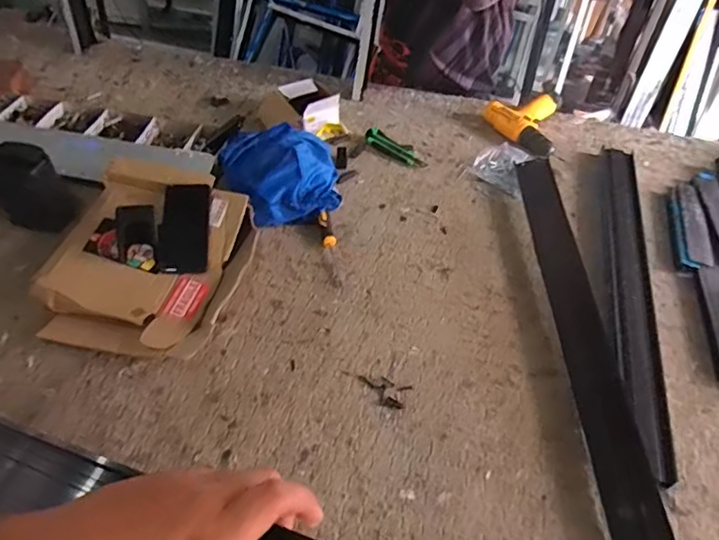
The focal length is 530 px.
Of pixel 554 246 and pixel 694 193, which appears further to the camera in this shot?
pixel 694 193

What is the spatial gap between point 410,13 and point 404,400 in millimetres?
935

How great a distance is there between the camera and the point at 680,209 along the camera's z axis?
1068mm

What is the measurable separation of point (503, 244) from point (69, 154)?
85.3 cm

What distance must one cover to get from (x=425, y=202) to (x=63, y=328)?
26.39 inches

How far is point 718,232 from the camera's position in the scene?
1.017m

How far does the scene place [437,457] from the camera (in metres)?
0.714

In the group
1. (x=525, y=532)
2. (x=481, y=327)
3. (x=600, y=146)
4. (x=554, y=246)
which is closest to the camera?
(x=525, y=532)

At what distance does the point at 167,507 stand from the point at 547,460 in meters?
0.583

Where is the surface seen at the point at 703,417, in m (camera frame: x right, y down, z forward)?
(0.503, 0.216, 0.781)

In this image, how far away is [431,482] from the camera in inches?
27.22

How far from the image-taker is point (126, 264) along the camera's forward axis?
33.90 inches

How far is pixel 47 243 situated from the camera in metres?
0.895

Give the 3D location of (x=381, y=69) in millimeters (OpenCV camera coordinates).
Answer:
(60, -537, 1432)

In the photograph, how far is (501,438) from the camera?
29.04 inches

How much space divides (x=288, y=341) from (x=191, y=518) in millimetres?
549

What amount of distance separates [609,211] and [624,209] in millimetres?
37

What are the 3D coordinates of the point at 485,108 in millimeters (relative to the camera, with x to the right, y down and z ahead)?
(302, -386, 1276)

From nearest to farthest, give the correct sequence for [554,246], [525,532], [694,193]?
1. [525,532]
2. [554,246]
3. [694,193]

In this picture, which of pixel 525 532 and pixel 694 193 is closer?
pixel 525 532

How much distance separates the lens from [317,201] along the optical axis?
978mm

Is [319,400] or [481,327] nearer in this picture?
[319,400]

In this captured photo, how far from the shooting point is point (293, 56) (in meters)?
2.716
